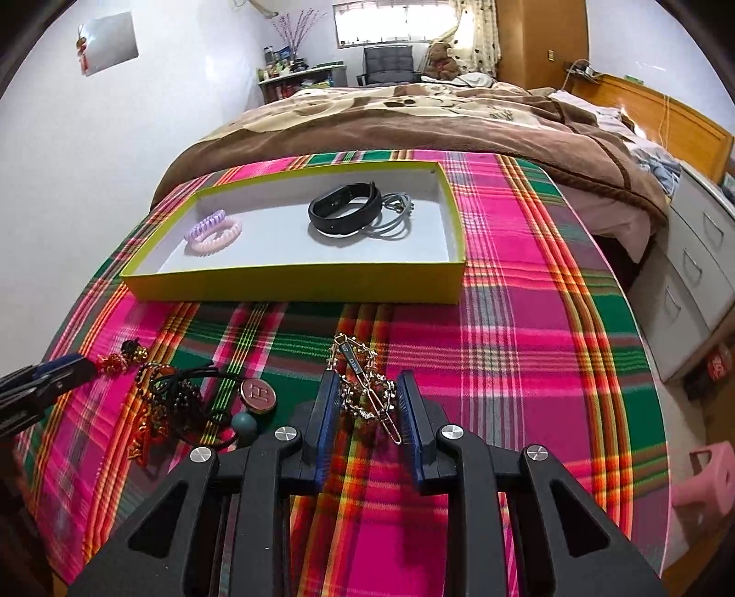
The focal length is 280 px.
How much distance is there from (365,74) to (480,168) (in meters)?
2.577

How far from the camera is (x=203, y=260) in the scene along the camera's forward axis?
0.740 feet

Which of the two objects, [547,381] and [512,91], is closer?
[547,381]

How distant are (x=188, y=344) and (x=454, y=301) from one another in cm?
17.7

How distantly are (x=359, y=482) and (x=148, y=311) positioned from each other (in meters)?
0.220

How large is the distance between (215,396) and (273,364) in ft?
0.133

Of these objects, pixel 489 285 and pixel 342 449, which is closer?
pixel 342 449

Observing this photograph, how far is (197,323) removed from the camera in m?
0.179

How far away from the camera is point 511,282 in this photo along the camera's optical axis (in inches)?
6.71

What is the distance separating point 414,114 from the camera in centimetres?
72.6

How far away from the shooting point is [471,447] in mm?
68

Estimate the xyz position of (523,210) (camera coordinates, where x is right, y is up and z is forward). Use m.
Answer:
(0.151, 0.093, 0.227)

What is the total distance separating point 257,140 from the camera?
683 mm

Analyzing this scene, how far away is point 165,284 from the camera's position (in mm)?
177

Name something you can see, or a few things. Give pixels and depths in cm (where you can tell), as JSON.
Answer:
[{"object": "gold chain-like hair clip", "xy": [356, 361]}, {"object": "round brown button", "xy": [258, 393], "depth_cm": 13.0}, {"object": "black wristband", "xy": [345, 209]}, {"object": "pink stool", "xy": [703, 478]}, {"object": "yellow box", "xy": [294, 285], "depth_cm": 16.5}, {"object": "teal bead", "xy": [245, 425], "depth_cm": 11.8}]

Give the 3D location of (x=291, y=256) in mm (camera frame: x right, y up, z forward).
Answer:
(-57, 40, 210)

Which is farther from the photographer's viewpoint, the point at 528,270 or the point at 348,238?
the point at 348,238

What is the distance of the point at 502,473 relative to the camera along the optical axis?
6.1 centimetres
